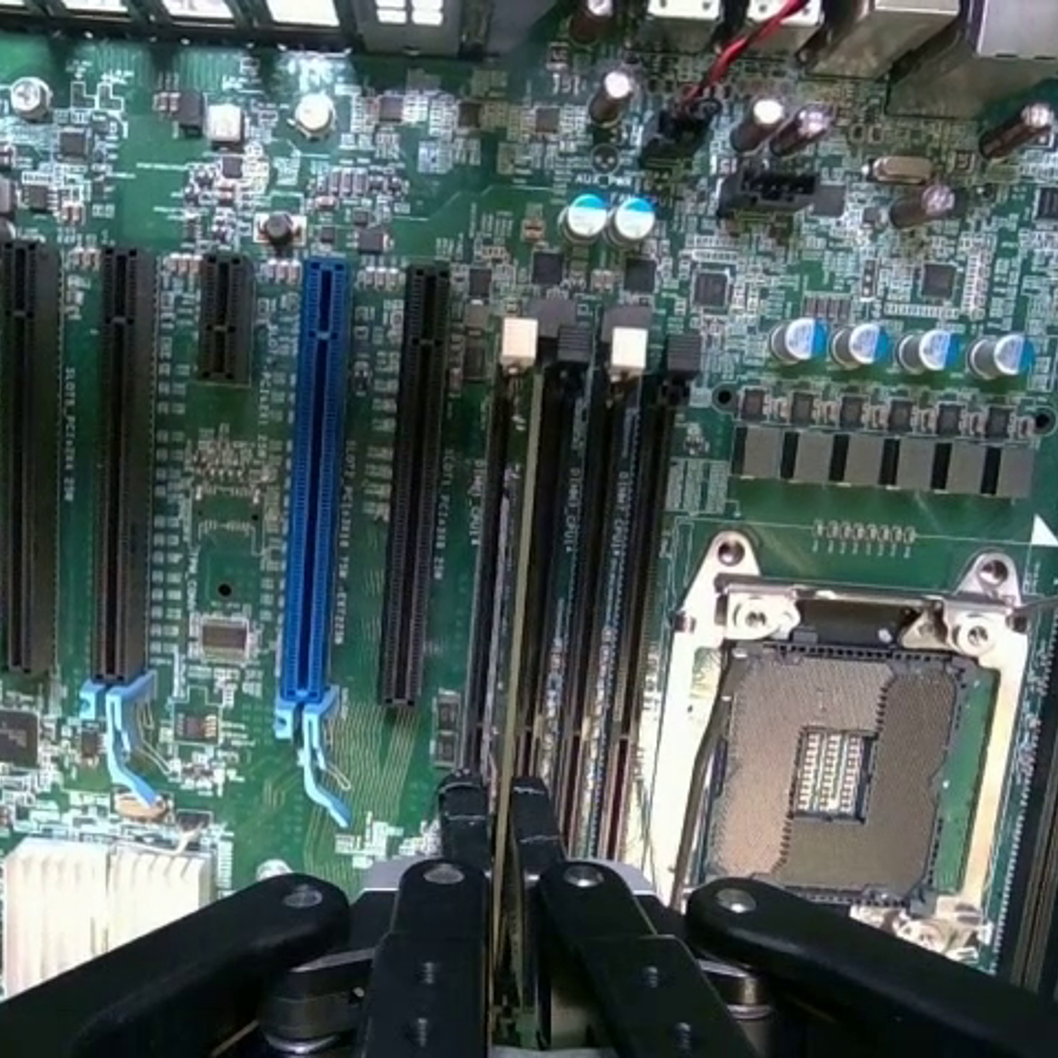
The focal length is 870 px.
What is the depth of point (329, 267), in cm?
17.1
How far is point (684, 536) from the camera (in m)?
0.18
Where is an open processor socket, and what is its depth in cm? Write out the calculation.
Location: (838, 759)
Opposite edges: (657, 717), (1008, 758)
Size in the image = √((1008 - 657)² + (758 - 717)²) = 353 px
Actual size ≈ 7.7 cm
Distance from the camera = focal length · actual size / size in the image = 870 · 7.7 / 353 = 19.0 cm
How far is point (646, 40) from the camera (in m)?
0.17
